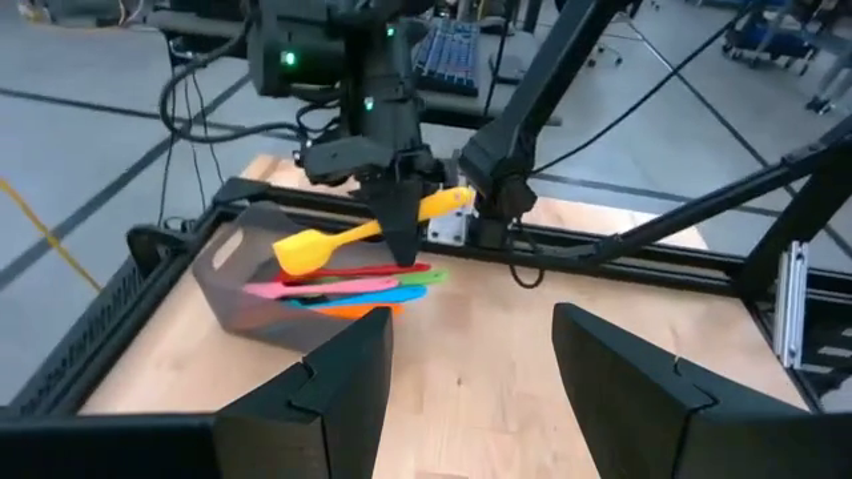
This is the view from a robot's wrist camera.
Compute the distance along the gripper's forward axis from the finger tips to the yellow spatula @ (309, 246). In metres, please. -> 0.286 metres
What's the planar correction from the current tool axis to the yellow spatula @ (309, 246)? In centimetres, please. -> 12.4 centimetres to the left; 8.6 centimetres down
